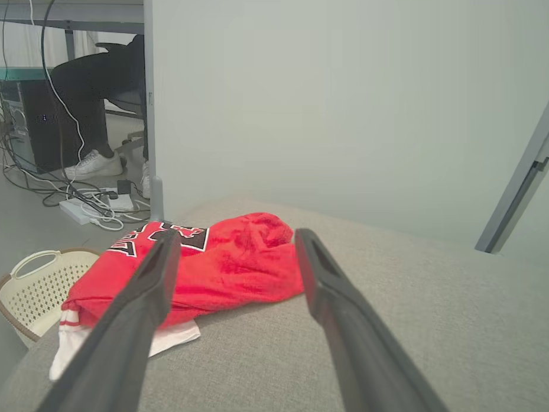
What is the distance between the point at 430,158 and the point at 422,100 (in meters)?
0.14

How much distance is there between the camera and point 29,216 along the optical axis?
1072 millimetres

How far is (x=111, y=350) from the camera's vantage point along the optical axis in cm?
5.6

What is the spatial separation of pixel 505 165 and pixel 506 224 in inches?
6.44

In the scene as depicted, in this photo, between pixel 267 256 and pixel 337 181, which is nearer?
pixel 267 256

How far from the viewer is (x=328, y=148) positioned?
80.8cm

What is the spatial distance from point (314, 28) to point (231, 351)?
728 millimetres

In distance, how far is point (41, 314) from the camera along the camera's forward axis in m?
0.64

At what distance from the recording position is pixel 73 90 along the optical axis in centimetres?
128.9

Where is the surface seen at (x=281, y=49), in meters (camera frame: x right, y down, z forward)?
(0.015, -0.392, 0.741)

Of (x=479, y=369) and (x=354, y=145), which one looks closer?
(x=479, y=369)

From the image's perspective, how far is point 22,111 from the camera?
1256 mm

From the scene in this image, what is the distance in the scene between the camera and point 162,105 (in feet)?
2.84

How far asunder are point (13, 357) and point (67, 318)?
22.42 inches

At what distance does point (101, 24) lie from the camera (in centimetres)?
95.8

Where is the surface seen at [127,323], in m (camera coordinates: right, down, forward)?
(-0.034, 0.027, 0.063)

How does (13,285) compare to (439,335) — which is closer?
(439,335)
